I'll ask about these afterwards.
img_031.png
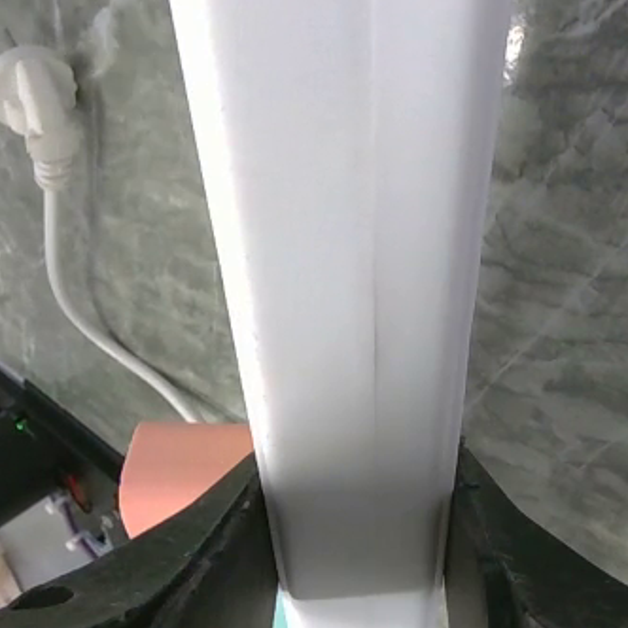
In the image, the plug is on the left.
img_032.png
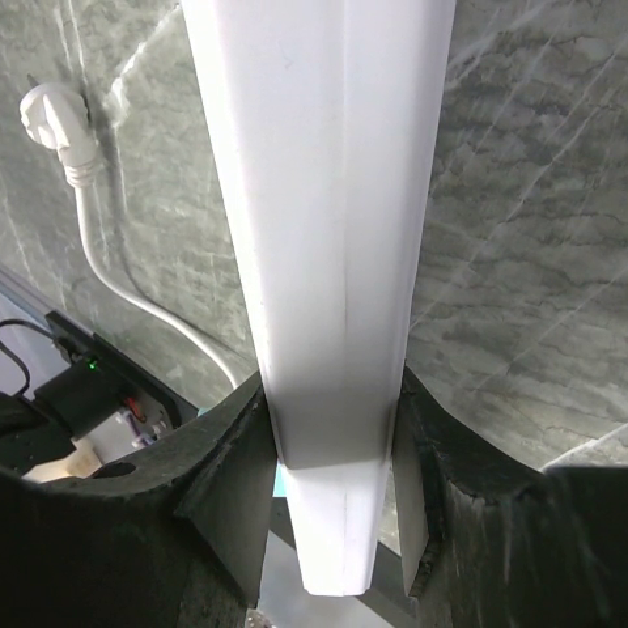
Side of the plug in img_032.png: left.
